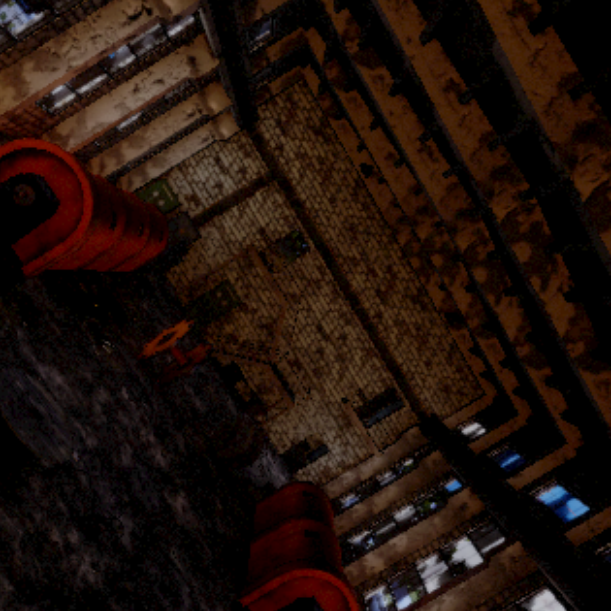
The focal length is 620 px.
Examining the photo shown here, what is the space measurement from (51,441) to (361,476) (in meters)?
22.8

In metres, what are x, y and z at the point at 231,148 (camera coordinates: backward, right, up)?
(-29.21, -3.34, 7.01)

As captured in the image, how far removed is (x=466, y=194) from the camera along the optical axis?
804 inches

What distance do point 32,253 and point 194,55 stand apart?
30.9 feet

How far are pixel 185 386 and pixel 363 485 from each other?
12.5m

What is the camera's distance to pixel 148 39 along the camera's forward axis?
21476mm

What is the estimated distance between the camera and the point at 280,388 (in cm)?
2672

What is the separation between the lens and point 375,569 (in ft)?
68.4

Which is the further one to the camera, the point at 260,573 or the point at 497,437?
the point at 497,437

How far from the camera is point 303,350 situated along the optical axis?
29706 mm

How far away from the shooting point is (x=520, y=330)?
2067 centimetres

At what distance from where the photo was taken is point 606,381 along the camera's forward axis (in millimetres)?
16229

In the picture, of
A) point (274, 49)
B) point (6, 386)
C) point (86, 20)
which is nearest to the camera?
point (6, 386)

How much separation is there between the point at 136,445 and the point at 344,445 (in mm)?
17634

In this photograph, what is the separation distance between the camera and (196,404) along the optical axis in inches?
820

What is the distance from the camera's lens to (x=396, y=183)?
2483 cm

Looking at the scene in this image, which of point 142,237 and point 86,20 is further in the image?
point 142,237

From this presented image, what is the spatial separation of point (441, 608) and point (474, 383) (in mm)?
15089

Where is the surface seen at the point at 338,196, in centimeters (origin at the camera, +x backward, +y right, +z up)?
(-2945, 156, 490)

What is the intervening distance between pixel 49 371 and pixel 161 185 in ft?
59.0

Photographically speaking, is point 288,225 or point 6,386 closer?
point 6,386

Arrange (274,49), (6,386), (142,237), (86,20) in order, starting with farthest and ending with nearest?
(274,49) → (142,237) → (86,20) → (6,386)

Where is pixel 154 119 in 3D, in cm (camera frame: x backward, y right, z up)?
(-2440, -571, 692)
